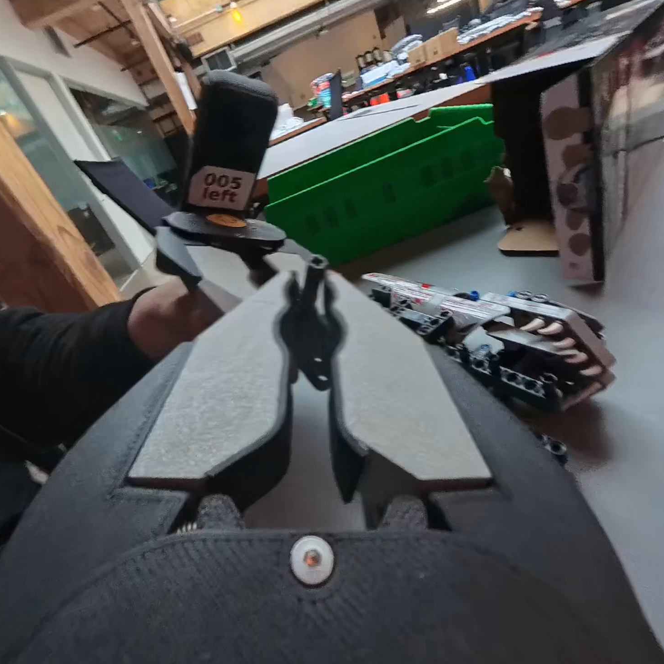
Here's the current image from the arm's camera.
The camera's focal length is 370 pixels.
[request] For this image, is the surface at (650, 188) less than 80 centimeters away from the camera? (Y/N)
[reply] Y.
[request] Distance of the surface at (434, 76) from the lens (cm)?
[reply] About 310.6 centimeters from the camera.
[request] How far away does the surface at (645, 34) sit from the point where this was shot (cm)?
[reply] Roughly 27.5 centimeters.
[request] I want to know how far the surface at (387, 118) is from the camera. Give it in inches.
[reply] Close to 36.5 inches.
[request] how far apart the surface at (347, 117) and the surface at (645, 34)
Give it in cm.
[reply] Around 153.7 centimeters, point to point.
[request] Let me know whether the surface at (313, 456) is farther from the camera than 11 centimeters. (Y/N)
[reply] Y.
